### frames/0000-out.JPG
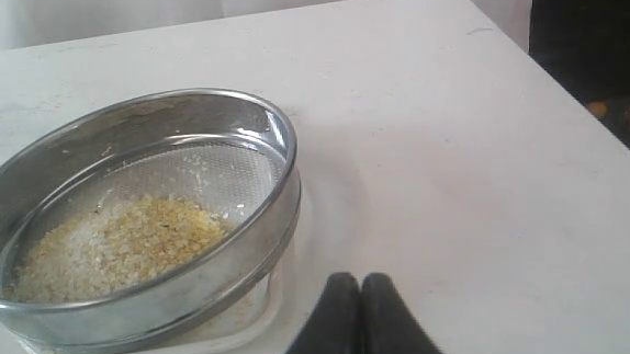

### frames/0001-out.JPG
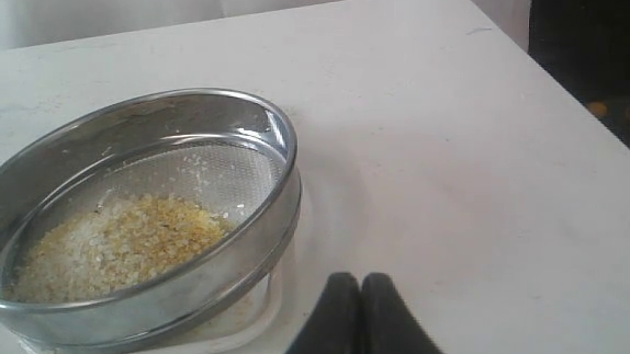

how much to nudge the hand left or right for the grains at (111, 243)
Left by 6.1 inches

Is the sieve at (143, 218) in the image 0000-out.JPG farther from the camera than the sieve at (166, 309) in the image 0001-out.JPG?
Yes

